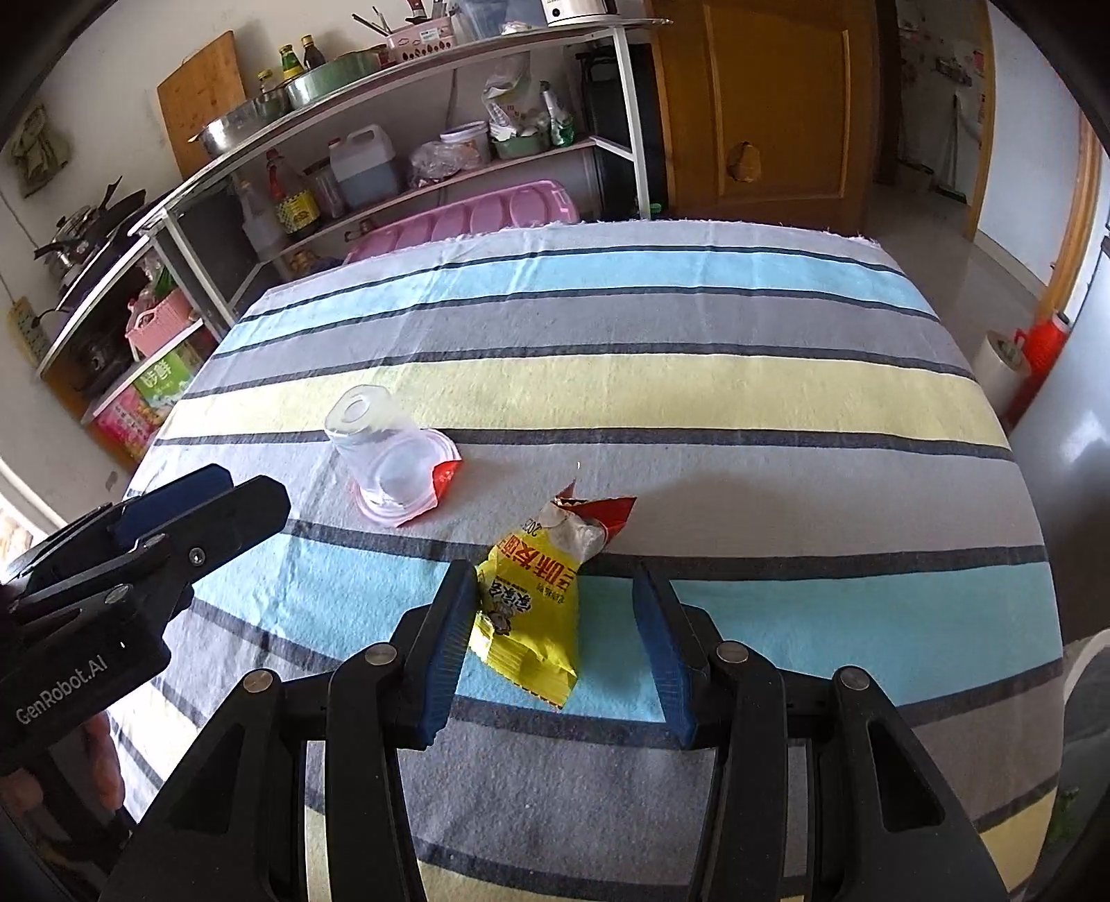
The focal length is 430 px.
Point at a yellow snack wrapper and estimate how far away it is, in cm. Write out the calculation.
Position in the image: (526, 624)
Endpoints: (480, 565), (577, 596)
Apparent span = √((577 - 480)² + (596 - 565)²) = 102 px
True span ≈ 2.8 cm
Distance = focal length × true span / apparent span = 430 × 2.8 / 102 = 11.8 cm
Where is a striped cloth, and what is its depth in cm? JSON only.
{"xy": [811, 449], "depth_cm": 14.0}
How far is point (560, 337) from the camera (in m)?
0.203
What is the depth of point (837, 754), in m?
0.049
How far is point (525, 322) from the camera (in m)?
0.215
